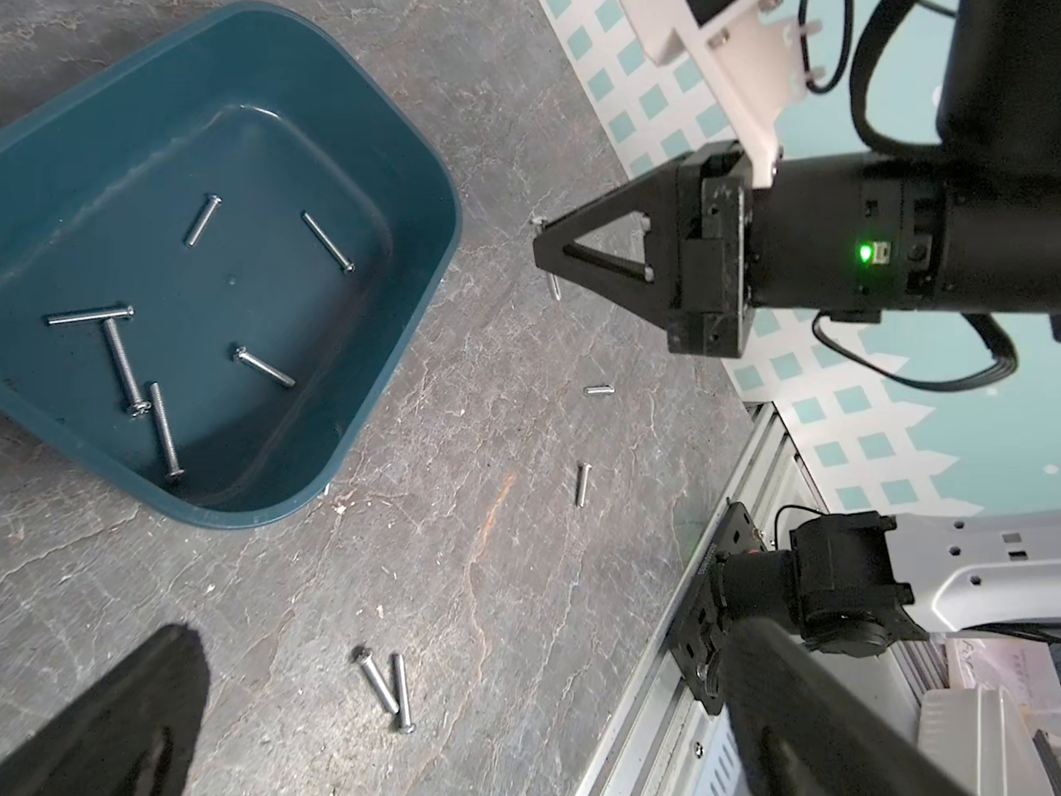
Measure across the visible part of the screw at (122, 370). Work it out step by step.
Real size ≈ 4.5 cm
Opposite edges: (102, 319), (141, 415)
Apparent size = √((141 − 102)² + (415 − 319)²) = 104 px
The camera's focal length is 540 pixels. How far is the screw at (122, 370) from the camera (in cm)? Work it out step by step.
Depth = focal length × real size / apparent size = 540 × 4.5 / 104 = 23.4 cm
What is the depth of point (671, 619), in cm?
44.4
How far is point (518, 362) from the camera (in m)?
0.426
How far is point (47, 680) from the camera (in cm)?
19.9
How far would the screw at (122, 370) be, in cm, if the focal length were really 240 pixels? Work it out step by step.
Depth = focal length × real size / apparent size = 240 × 4.5 / 104 = 10.4 cm
